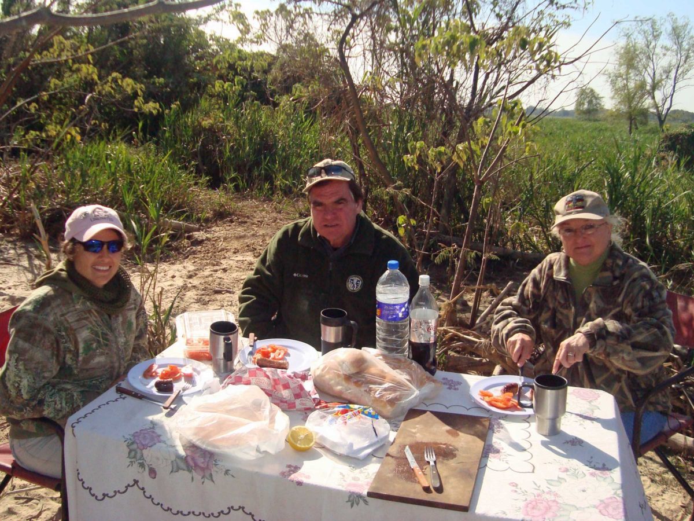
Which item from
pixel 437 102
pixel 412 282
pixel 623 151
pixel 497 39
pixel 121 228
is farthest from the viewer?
pixel 623 151

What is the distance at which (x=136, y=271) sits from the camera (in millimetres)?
5758

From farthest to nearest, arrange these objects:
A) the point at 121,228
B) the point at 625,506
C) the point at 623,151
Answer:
the point at 623,151
the point at 121,228
the point at 625,506

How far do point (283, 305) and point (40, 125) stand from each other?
8.59 metres

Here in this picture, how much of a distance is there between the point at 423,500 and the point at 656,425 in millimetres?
1656

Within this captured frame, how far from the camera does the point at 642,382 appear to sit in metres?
2.65

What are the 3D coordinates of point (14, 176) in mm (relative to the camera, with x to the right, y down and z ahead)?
(-3489, -884, 6426)

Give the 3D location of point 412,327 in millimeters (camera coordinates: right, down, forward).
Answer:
(243, 249, 2285)

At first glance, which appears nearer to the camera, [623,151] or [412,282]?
[412,282]

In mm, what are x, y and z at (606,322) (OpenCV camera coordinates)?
(1051, 252, 2480)

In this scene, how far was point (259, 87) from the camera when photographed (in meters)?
14.2

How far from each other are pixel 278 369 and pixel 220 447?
543 mm

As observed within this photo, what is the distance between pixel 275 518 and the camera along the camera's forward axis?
64.4 inches

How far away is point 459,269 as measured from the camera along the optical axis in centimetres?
435

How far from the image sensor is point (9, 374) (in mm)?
2135

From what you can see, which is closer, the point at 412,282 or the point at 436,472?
the point at 436,472

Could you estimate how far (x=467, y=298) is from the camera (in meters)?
5.49

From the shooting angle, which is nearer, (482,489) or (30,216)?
(482,489)

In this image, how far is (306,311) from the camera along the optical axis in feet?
10.3

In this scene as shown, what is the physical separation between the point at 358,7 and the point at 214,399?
3782 mm

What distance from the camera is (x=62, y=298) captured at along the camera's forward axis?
89.4 inches

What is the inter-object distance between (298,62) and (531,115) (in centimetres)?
268

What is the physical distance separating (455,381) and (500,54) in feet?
7.98
